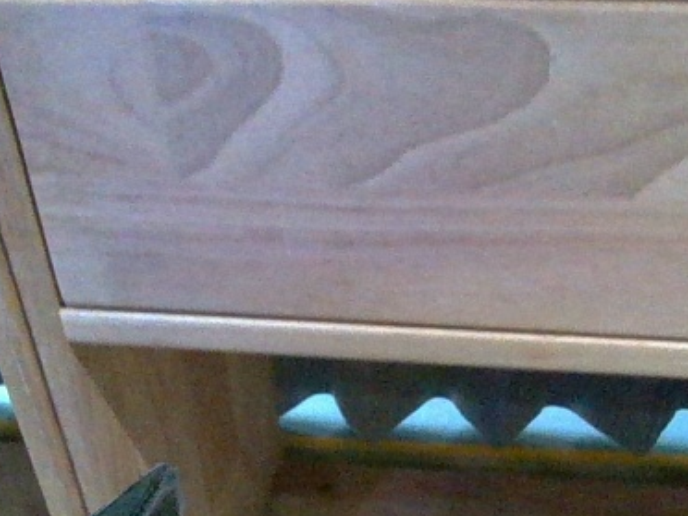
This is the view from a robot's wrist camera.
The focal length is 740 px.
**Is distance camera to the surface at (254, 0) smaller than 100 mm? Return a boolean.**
false

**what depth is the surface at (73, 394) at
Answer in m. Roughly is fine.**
about 0.37 m

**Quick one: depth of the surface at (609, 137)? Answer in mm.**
about 265 mm

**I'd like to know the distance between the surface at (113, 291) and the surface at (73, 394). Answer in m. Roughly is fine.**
about 0.07 m

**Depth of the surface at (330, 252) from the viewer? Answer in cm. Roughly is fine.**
about 31 cm

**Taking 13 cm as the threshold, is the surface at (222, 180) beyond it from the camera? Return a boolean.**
true

